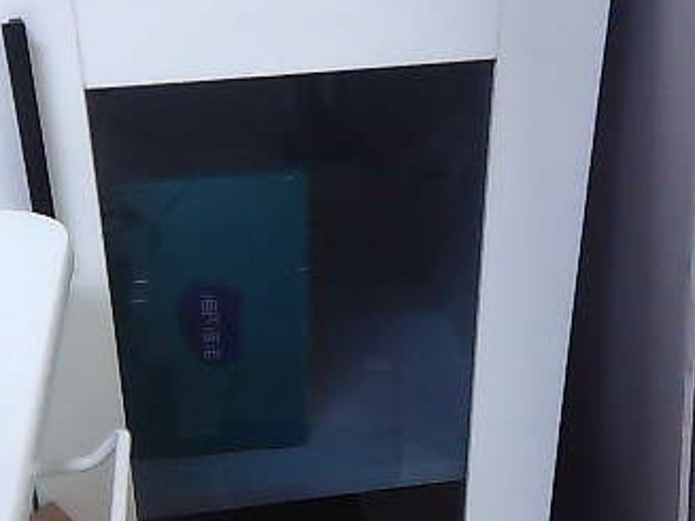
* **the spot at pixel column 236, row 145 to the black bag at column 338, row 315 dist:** Not found
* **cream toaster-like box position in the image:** No cream toaster-like box in this image
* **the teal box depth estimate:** 0.702m
